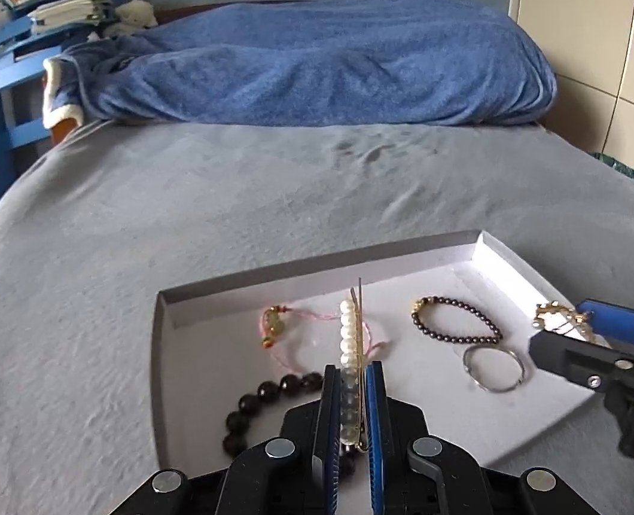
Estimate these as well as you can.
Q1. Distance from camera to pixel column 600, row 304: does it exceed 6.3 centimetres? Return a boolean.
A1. True

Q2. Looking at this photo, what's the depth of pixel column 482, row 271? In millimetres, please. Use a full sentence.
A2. In camera coordinates, pixel column 482, row 271 has a depth of 325 millimetres.

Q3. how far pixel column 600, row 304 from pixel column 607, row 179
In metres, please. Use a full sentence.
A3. The straight-line distance between pixel column 600, row 304 and pixel column 607, row 179 is 0.694 metres.

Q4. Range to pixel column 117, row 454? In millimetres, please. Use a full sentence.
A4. The range from the camera to pixel column 117, row 454 is 180 millimetres.

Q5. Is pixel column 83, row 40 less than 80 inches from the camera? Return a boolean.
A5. True

